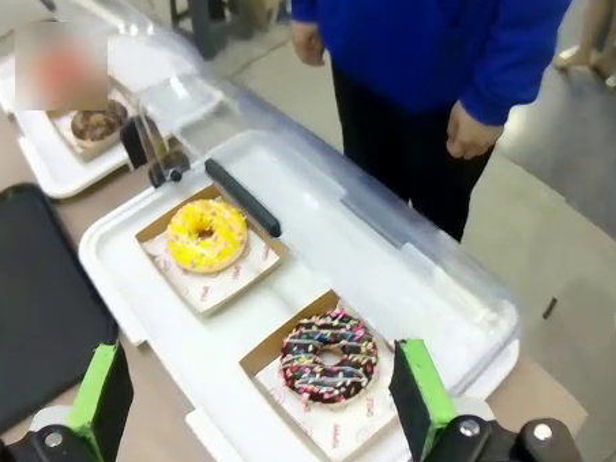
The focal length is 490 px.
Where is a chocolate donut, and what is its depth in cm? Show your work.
Position in the image: (320, 383)
Edges: (281, 373), (375, 345)
Apparent size = sqrt((375 - 281)^2 + (373 - 345)^2) = 98 px
Physical size: about 9.4 cm
Distance from the camera = focal length * physical size / apparent size = 490 * 9.4 / 98 = 47.0 cm
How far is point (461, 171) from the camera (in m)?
0.94
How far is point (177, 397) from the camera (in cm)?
47.2
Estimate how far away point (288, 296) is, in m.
0.54
